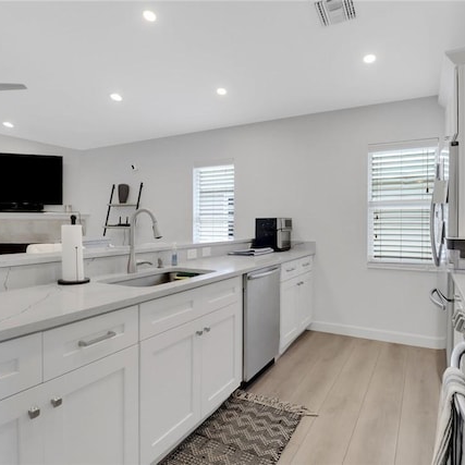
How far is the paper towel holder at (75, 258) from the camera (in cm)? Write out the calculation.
Edges: (74, 224), (73, 284)
Physical size ≈ 31.8 cm
Apparent size = √((74 − 73)² + (284 − 224)²) = 60 px
Focal length ≈ 320 px
Distance from the camera = focal length × physical size ÷ apparent size = 320 × 31.8 ÷ 60 = 169.6 cm
